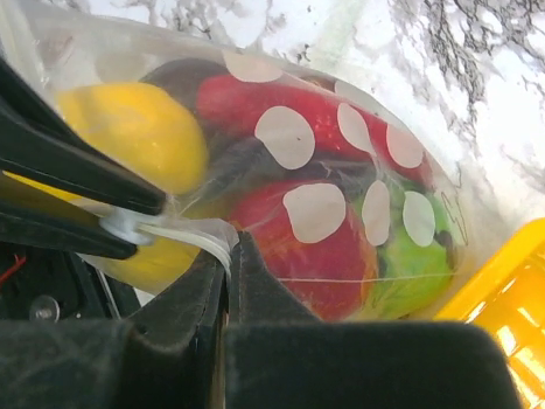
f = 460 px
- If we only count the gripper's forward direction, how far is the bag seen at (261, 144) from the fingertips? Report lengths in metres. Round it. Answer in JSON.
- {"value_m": 0.05}
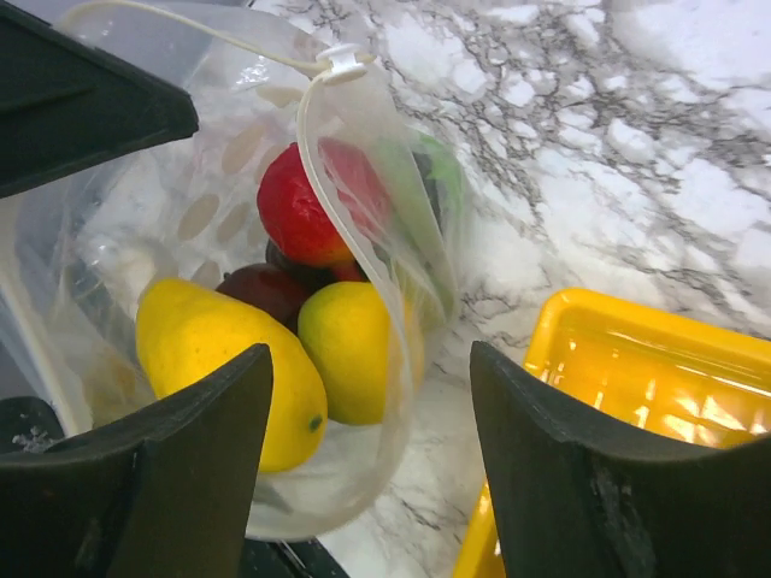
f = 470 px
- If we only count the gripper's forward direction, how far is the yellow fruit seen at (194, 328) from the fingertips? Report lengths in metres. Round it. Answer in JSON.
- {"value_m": 0.03}
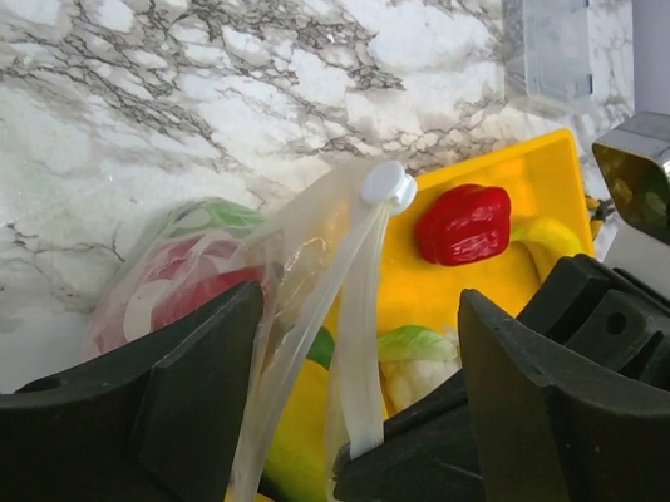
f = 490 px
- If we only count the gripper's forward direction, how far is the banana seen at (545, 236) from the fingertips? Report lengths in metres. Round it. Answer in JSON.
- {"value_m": 0.26}
